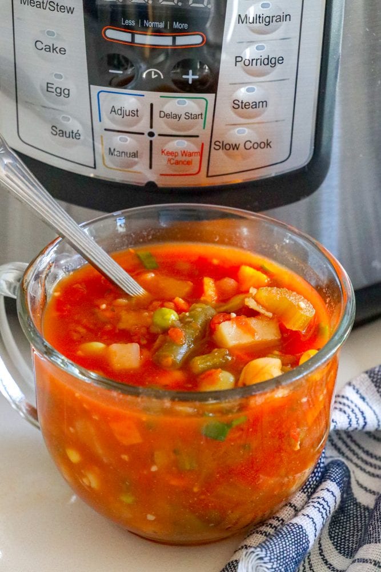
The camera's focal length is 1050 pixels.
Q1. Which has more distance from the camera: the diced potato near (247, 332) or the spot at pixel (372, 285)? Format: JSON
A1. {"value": "spot at pixel (372, 285)"}

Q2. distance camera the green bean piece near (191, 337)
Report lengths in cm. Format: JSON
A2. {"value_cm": 35.3}

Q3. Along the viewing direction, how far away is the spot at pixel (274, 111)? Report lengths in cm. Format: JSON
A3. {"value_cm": 37.6}

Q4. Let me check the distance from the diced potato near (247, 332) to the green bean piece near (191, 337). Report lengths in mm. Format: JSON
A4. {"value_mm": 19}

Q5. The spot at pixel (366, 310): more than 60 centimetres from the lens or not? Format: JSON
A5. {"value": false}

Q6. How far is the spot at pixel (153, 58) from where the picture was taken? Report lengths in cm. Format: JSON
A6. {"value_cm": 35.6}

